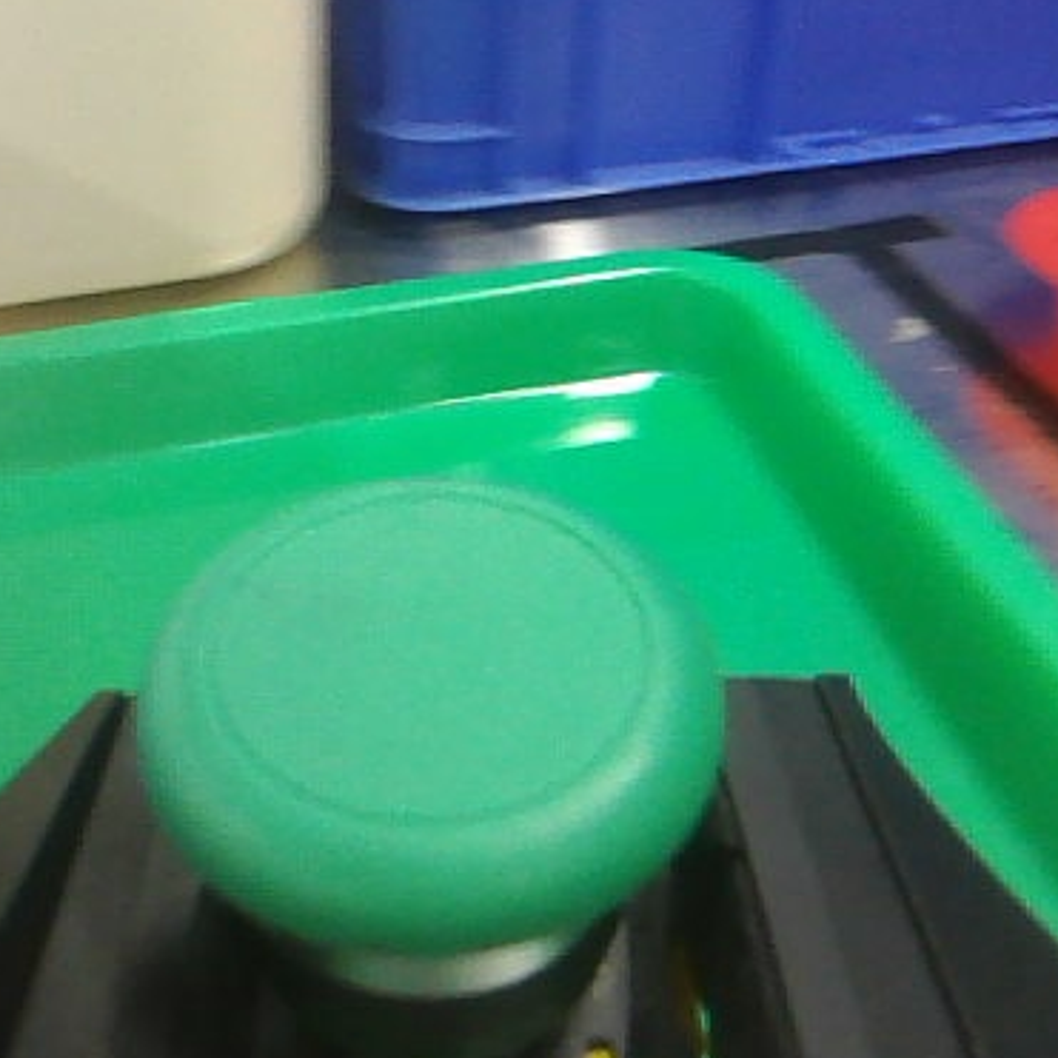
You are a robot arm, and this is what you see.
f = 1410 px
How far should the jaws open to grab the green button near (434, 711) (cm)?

3.5 centimetres

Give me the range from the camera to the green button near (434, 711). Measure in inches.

3.3 inches

